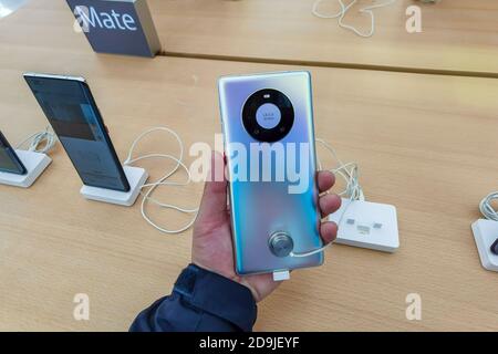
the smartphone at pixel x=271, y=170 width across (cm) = 7.9
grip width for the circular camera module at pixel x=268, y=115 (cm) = 4.6
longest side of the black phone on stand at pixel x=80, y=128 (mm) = 134
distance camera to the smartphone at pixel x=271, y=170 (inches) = 14.7
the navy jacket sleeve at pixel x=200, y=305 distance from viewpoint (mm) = 360
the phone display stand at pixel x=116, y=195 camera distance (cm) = 44.6
